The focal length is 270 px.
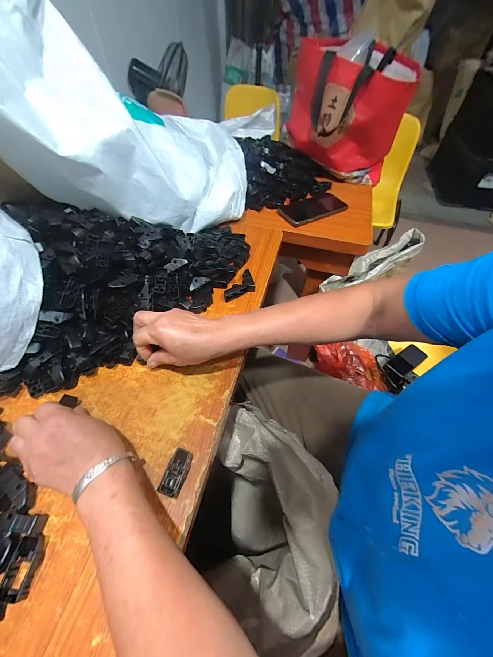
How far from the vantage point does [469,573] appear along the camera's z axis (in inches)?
7.51

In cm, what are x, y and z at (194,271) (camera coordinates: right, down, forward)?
(-8.9, -9.7, 46.7)

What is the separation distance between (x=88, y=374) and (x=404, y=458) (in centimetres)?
41.7

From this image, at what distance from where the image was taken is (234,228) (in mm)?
625

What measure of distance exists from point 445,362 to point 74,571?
43.3 cm

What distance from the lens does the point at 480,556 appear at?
0.192m

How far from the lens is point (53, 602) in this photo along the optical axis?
263 mm

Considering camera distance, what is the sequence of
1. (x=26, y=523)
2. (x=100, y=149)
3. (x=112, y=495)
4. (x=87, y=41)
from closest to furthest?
(x=112, y=495), (x=26, y=523), (x=100, y=149), (x=87, y=41)

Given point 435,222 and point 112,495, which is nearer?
point 112,495

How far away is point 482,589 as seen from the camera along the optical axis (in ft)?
0.587

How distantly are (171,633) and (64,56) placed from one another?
680mm

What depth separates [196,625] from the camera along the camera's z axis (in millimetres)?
190

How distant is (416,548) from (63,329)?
47.4 centimetres

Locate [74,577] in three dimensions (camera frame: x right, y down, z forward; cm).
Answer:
(-17.3, 25.1, 27.3)

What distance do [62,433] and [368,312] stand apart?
0.382 metres

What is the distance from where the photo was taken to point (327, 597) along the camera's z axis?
330mm

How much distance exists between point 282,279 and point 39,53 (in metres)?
1.086

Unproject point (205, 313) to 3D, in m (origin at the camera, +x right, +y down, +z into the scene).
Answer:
(-0.072, -0.027, 0.478)

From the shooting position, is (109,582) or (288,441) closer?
(109,582)

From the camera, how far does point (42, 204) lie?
0.575 meters

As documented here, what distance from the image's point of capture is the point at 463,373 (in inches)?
9.94

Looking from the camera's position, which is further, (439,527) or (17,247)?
(17,247)

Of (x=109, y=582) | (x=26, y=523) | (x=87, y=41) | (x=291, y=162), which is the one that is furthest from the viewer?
(x=87, y=41)
